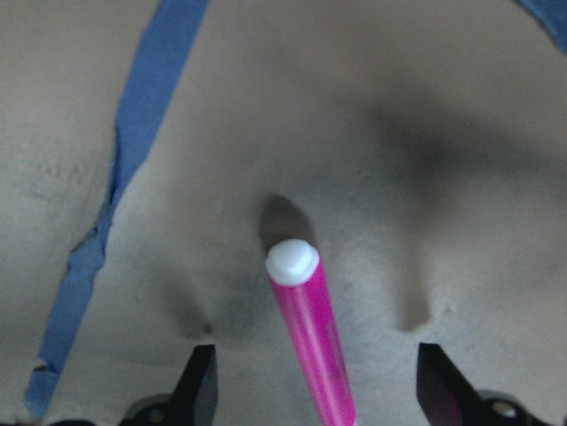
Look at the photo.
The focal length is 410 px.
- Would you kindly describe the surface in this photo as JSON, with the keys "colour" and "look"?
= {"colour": "greyish beige", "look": "flat and plain"}
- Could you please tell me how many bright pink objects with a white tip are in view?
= There is one bright pink object with a white tip.
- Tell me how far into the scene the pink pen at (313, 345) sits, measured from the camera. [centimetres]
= 12.9
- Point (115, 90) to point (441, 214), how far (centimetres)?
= 8.8
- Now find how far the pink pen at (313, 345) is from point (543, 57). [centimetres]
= 9.8
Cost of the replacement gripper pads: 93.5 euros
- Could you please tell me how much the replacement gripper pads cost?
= The replacement gripper pads cost 93.5 euros.
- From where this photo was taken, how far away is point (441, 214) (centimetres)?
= 11.3
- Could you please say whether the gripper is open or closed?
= The gripper is open.
